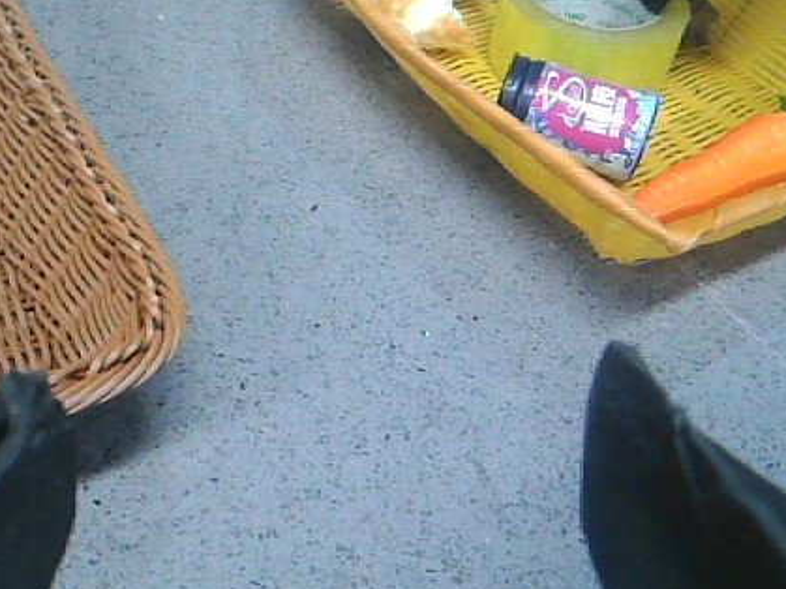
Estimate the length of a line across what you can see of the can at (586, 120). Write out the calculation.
Actual size ≈ 7.4 cm
Opposite edges: (503, 96), (645, 138)
Size in the image = √((645 - 503)² + (138 - 96)²) = 148 px
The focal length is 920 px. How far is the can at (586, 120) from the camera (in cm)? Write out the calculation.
Depth = focal length · actual size / size in the image = 920 · 7.4 / 148 = 46.0 cm
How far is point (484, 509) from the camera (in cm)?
34.7
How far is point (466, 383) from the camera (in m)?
0.390
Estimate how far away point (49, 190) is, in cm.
37.1
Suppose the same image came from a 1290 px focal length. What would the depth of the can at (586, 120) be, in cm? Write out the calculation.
Depth = focal length · actual size / size in the image = 1290 · 7.4 / 148 = 64.5 cm
